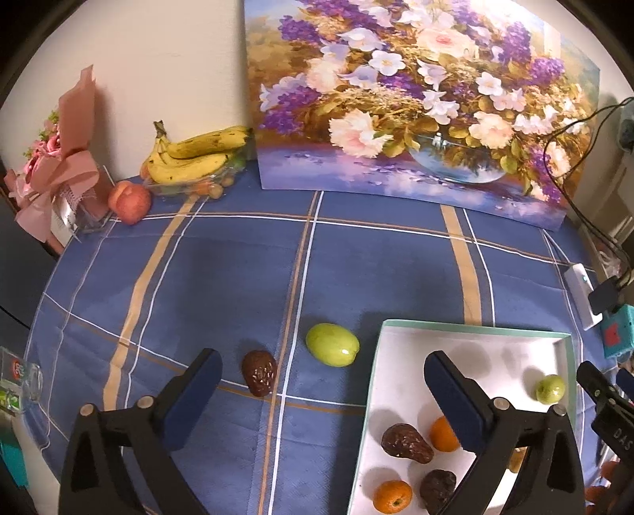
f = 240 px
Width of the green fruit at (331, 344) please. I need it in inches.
1.9
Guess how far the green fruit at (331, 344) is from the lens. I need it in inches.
8.3
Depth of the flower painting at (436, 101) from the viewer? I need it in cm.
22.9
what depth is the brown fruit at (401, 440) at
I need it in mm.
162
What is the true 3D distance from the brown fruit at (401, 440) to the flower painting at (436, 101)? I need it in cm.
38.3
